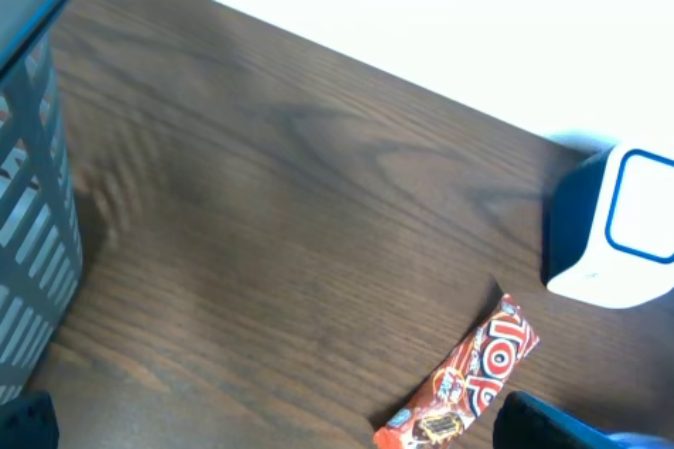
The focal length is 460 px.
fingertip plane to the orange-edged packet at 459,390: 197 mm
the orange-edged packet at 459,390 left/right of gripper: right
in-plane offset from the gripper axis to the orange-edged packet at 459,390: 141 mm right, 174 mm down
